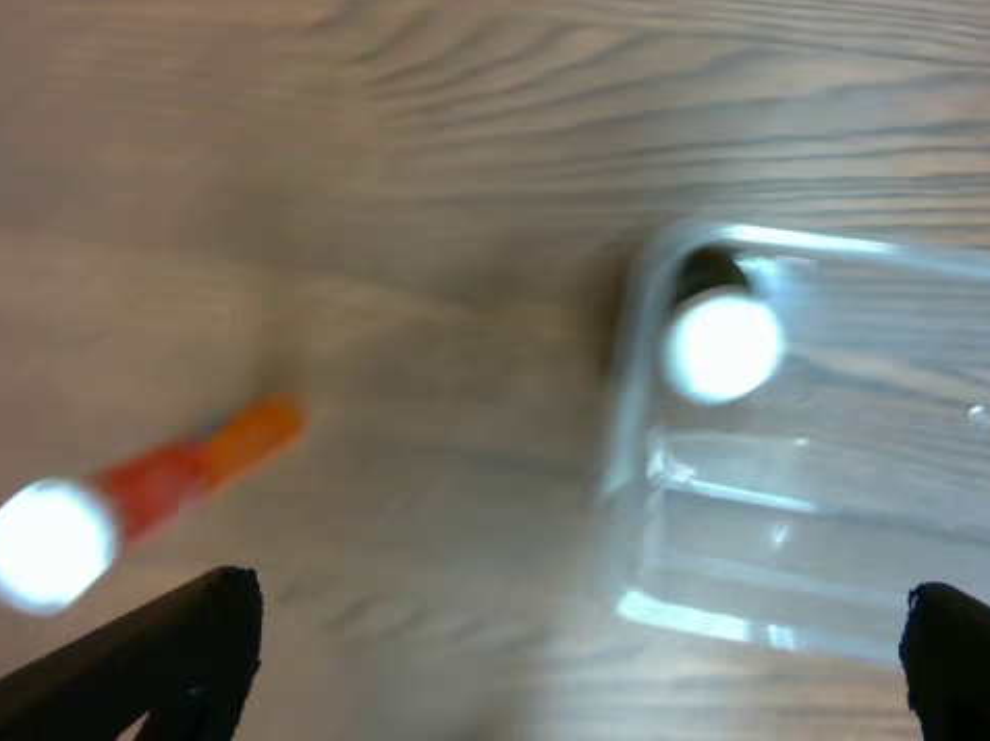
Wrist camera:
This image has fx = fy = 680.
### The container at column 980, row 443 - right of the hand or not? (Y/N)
Y

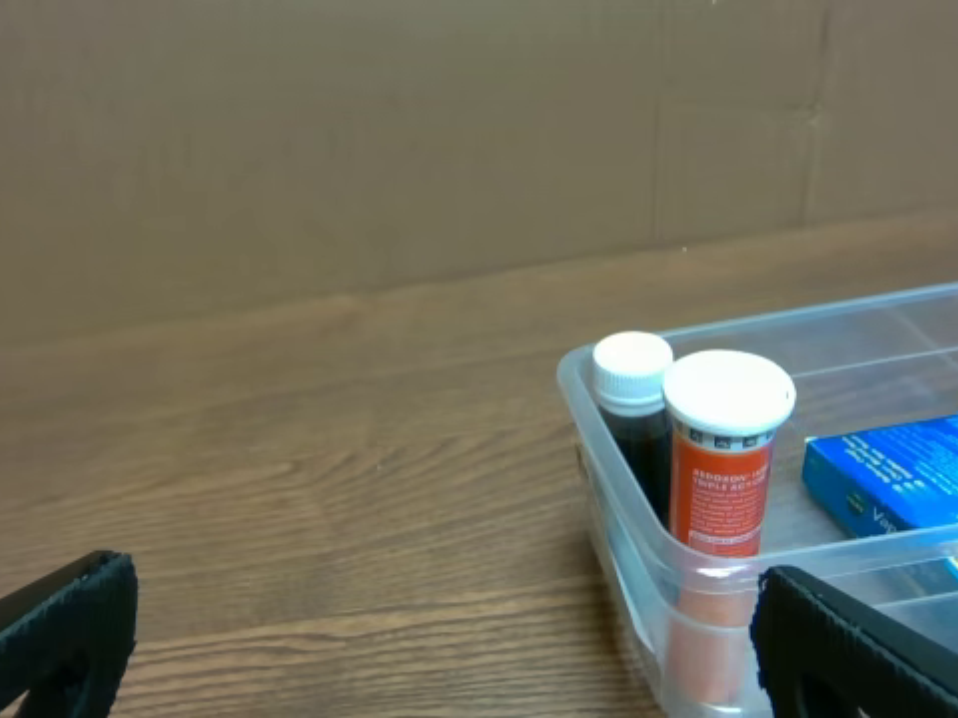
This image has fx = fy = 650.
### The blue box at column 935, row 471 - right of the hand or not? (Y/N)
Y

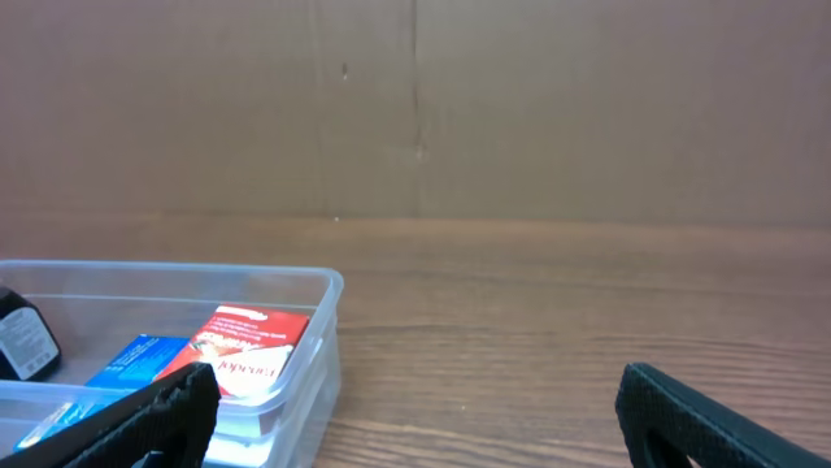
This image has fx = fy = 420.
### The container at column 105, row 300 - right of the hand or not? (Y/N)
N

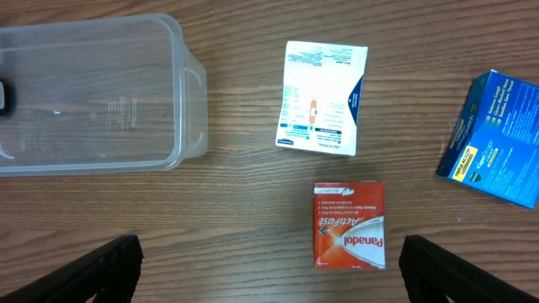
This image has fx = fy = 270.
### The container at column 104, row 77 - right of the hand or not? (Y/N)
N

